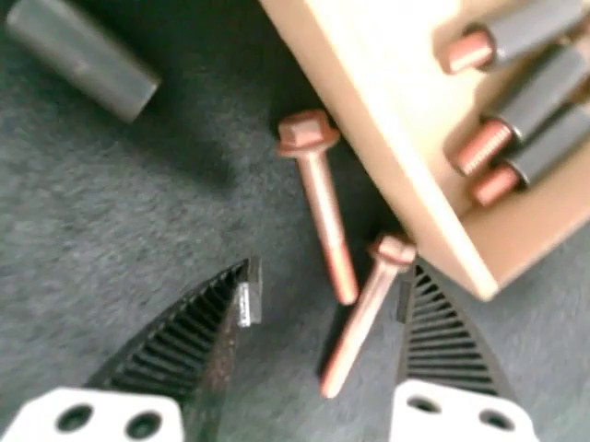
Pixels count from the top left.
Q: Can you tell how far the longer-looking bolt located at (323,213) is from the camera?
A: About 14.1 cm from the camera.
Q: Check the photo: how much farther is the slanted bolt located at (360,318) than the spot at pixel (77,57)?
A: I'd say 5.2 cm.
Q: The loose grey plastic sleeve located at (83,54) — depth?
A: I'd estimate 10.6 cm.
